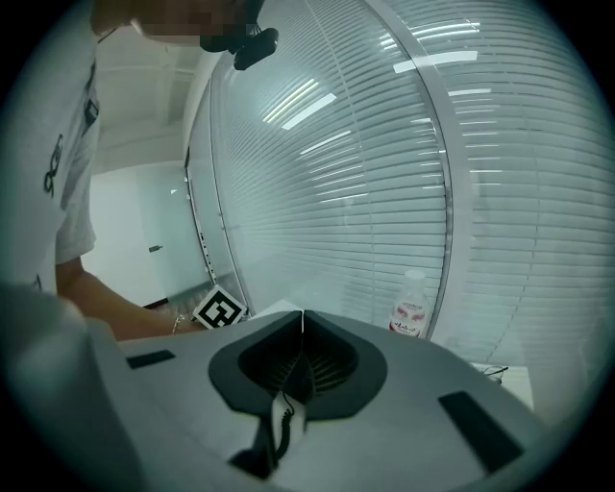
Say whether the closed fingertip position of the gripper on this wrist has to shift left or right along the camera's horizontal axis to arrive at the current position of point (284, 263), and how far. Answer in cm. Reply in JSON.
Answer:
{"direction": "left", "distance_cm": 8.2}

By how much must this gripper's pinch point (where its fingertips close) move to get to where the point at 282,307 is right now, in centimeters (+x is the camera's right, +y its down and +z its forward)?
(-10.6, 21.9, 49.0)

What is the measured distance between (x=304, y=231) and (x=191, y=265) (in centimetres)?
274.3

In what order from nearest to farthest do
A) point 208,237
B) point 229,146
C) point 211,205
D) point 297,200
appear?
point 297,200
point 229,146
point 211,205
point 208,237

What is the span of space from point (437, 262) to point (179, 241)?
9.980ft

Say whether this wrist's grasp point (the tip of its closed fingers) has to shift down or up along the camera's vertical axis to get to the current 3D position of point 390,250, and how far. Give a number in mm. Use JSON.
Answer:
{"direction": "up", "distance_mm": 40}

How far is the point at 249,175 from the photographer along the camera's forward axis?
55.0 centimetres

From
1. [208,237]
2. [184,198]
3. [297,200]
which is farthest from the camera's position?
[184,198]

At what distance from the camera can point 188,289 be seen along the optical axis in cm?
213.2

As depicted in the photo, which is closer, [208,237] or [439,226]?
[439,226]

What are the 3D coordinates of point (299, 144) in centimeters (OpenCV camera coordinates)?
(-2.4, -27.9, 35.8)

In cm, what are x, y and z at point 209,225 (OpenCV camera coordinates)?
(-88.8, -17.3, 116.4)

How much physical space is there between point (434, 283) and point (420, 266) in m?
0.047

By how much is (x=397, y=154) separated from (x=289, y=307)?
0.626 m

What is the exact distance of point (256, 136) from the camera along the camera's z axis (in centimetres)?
46.3

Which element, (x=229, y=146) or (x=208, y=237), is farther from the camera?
(x=208, y=237)

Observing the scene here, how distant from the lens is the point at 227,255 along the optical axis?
0.981 m

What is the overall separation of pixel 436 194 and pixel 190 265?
10.117 ft

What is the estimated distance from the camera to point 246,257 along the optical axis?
2.523 ft

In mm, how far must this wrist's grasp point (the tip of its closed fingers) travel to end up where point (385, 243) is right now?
253

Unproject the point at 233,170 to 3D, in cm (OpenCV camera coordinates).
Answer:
(-37.5, -37.0, 63.4)

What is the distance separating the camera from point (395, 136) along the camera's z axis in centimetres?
21.1

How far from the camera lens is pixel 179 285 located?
78.81 inches

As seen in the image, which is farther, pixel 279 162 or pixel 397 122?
pixel 279 162

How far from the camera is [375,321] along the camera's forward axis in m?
0.347

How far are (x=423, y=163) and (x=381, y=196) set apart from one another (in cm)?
10.1

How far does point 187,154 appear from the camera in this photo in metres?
1.619
